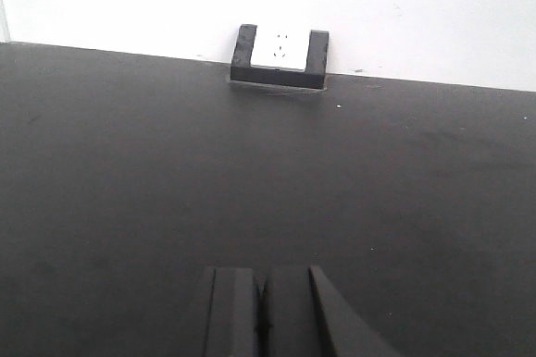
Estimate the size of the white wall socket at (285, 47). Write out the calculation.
Physical span ~ 8.4 cm
Opposite edges: (253, 44), (307, 50)
Span in the image = sqrt((307 - 253)**2 + (50 - 44)**2) = 54 px
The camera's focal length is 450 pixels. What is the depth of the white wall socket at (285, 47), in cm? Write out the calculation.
Depth = focal length * physical span / span in the image = 450 * 8.4 / 54 = 70.0 cm
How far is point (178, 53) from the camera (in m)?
0.797
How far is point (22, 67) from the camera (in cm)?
71.1
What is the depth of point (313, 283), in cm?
10.3
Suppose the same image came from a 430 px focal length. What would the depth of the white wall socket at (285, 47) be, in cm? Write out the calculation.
Depth = focal length * physical span / span in the image = 430 * 8.4 / 54 = 66.9 cm
